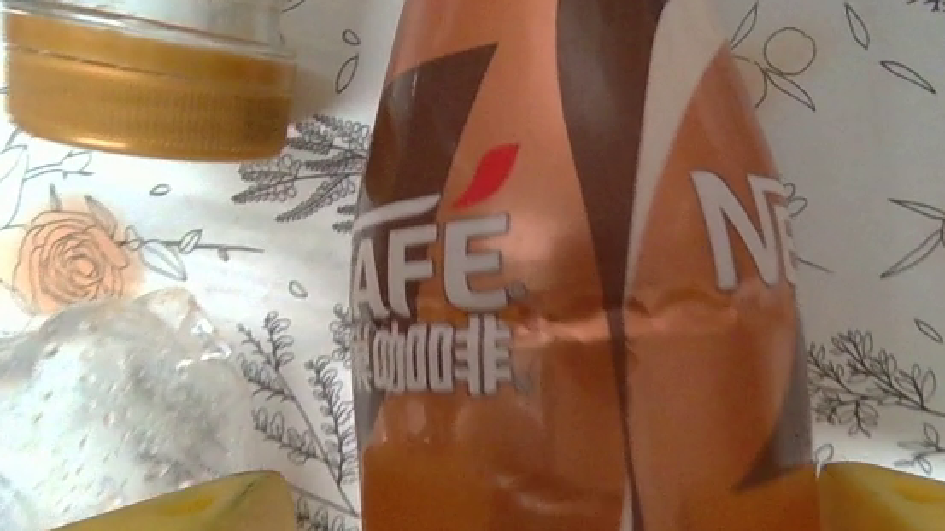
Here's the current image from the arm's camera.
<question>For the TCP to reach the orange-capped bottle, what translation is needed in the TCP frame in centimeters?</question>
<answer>0.2 cm right; 3.3 cm up; 1.4 cm back</answer>
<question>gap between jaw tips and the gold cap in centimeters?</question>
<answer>about 8.5 cm</answer>
